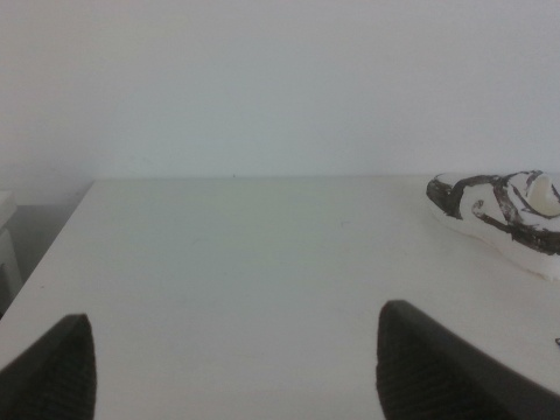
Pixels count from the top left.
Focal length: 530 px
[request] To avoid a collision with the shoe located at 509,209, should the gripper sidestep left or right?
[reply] left
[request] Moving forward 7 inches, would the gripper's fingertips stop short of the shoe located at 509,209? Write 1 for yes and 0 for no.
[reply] 1
